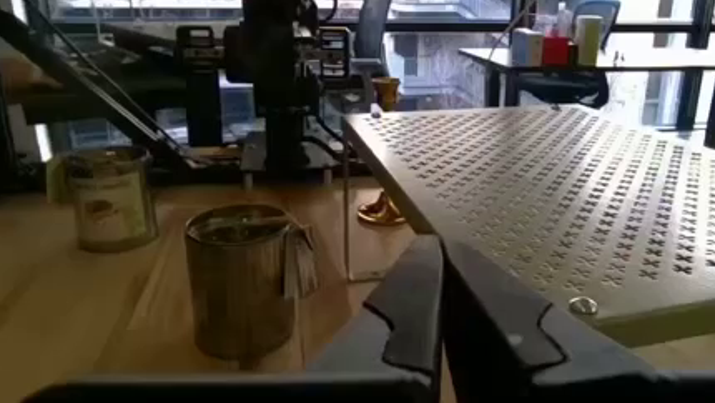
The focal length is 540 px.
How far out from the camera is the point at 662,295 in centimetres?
17.4

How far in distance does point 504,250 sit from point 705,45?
4.87 meters

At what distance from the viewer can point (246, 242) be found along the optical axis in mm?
370

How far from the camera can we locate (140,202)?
0.56 metres

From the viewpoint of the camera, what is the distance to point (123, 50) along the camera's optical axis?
50.37 inches

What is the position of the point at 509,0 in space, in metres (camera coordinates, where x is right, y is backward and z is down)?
(1.086, -3.672, -1.427)

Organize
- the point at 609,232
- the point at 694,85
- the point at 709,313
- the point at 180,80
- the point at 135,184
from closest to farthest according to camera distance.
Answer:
the point at 709,313
the point at 609,232
the point at 135,184
the point at 180,80
the point at 694,85

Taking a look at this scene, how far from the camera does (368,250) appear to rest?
0.56 m

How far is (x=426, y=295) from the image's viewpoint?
0.254 ft

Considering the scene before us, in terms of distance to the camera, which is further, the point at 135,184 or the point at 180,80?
the point at 180,80

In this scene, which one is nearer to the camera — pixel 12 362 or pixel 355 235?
pixel 12 362

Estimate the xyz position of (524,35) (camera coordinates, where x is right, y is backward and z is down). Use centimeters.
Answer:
(76.3, -235.7, -75.4)

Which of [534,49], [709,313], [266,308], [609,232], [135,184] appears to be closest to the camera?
[709,313]

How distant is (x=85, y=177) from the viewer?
537mm

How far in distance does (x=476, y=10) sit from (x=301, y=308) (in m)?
3.62

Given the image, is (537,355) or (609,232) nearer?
(537,355)

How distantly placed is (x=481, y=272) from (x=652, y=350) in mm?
382

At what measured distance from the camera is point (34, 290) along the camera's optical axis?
1.614 feet

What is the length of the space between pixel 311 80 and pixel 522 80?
234.1 cm

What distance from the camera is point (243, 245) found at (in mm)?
369

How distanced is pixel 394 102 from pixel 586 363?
1.784 ft

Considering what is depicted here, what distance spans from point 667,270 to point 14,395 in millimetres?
390

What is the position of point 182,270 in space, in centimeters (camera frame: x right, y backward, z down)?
(-16.3, -52.2, 6.4)
